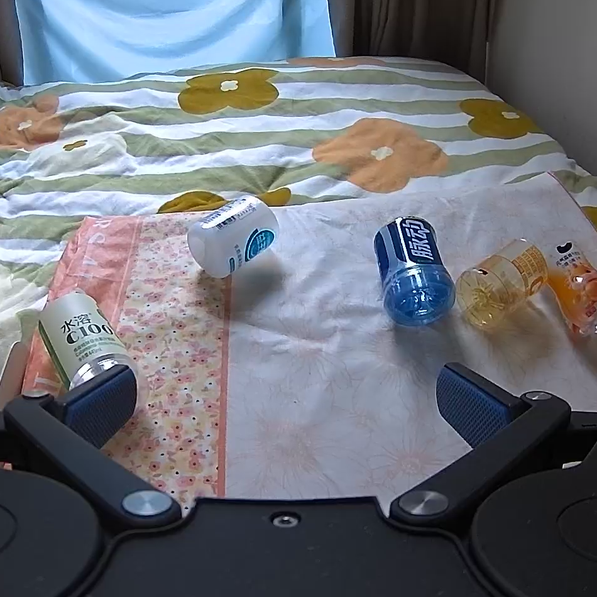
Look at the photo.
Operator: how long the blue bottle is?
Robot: 101 millimetres
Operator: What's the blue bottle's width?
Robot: 56 millimetres
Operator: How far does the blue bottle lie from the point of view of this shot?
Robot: 387 millimetres
